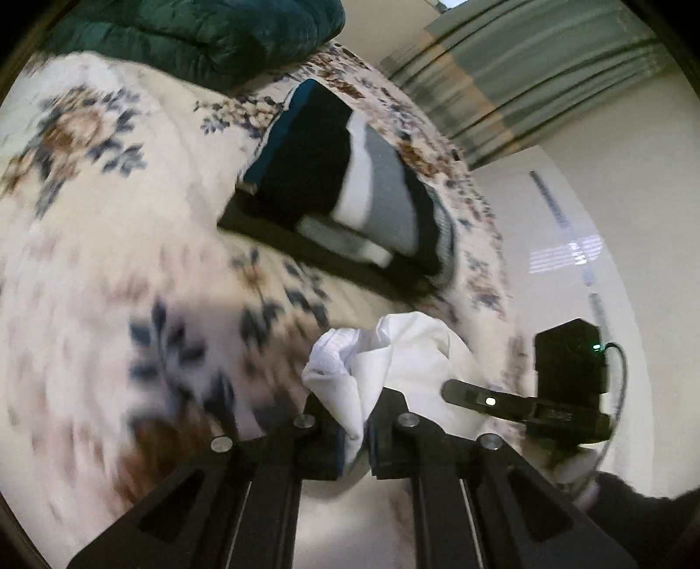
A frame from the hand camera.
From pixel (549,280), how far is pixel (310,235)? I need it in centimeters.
100.7 cm

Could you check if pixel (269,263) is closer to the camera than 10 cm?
No

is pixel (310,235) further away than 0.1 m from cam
Yes

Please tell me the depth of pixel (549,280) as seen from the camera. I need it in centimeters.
85.3 cm from the camera.

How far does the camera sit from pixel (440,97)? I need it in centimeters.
I'd say 105.3 cm.

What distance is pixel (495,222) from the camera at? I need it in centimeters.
Its depth is about 111.1 cm.

